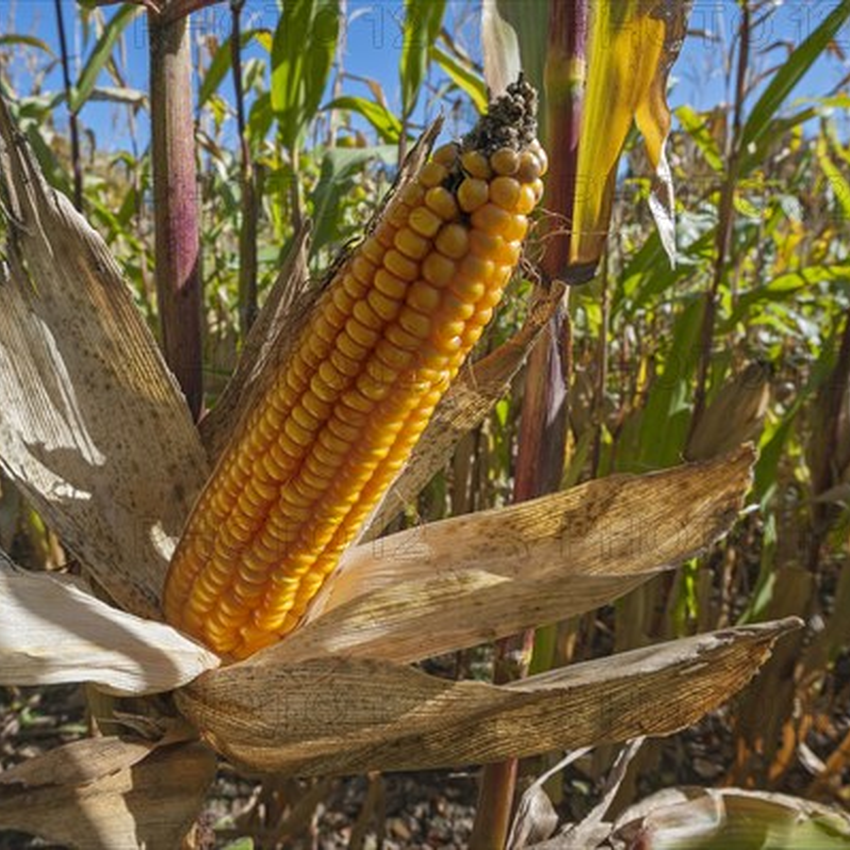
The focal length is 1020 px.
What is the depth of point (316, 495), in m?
0.317
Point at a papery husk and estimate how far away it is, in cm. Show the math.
Location: (461, 712)
Edge pixels: (201, 729), (797, 627)
Apparent span = √((797 − 201)² + (729 − 627)²) = 605 px
True span ≈ 16.9 cm
Distance = focal length × true span ÷ apparent span = 1020 × 16.9 ÷ 605 = 28.5 cm
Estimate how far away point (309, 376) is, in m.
0.299
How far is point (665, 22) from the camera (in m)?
0.308
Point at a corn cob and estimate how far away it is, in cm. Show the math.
Location: (356, 388)
Edge pixels: (203, 640), (531, 90)
Apparent span = √((531 − 203)² + (640 − 90)²) = 640 px
True span ≈ 18.6 cm
Distance = focal length × true span ÷ apparent span = 1020 × 18.6 ÷ 640 = 29.6 cm
